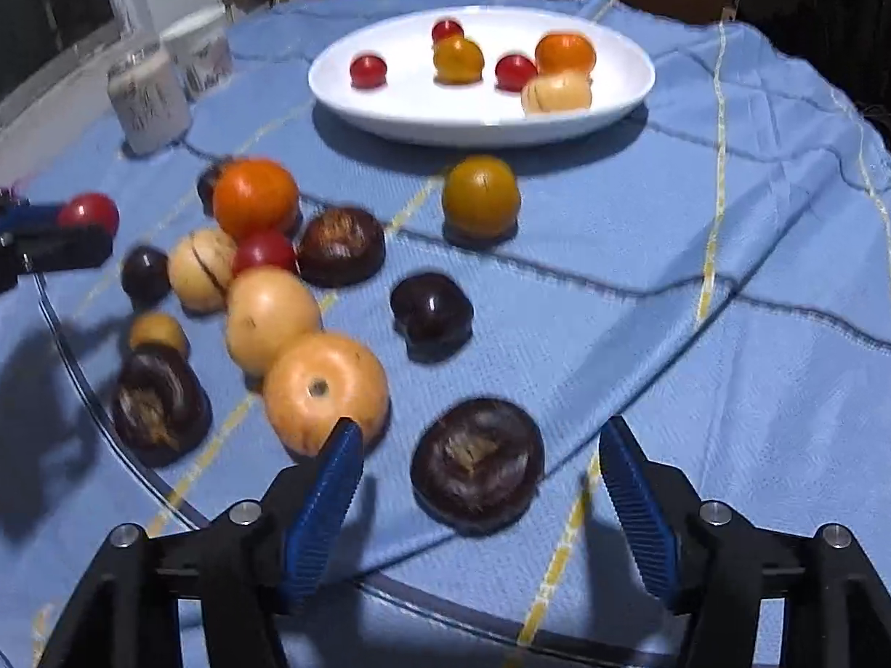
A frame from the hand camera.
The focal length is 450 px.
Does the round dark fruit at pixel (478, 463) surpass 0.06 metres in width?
no
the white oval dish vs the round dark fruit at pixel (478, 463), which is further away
I'd go with the white oval dish.
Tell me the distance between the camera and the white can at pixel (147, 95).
0.253 metres, roughly.
